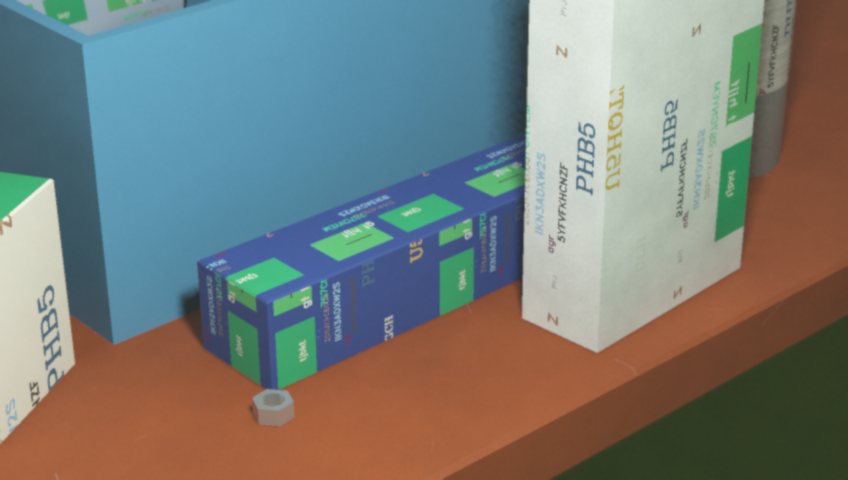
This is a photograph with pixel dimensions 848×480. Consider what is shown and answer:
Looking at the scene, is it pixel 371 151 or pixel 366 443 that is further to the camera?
pixel 371 151

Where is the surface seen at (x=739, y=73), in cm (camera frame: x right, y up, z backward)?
(11.9, 6.3, -64.4)

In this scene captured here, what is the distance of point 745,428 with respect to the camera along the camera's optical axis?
143.4 centimetres

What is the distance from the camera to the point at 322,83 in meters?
0.670

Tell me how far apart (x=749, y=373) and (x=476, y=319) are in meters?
0.795

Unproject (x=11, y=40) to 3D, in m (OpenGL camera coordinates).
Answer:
(-0.151, 0.073, -0.627)

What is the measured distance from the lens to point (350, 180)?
0.698 meters

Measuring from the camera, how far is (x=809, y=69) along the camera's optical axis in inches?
34.75

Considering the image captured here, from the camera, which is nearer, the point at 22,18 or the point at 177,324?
the point at 22,18

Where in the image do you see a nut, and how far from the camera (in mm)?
[273, 407], 593 mm

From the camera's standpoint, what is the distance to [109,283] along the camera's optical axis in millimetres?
632

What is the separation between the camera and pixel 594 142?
0.600 metres

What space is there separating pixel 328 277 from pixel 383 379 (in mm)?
43

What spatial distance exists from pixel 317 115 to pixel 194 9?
7.7 cm

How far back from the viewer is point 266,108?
0.654m

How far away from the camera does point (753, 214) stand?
0.737 m

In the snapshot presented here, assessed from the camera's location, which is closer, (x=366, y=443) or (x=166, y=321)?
(x=366, y=443)

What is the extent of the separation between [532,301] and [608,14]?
0.126 m
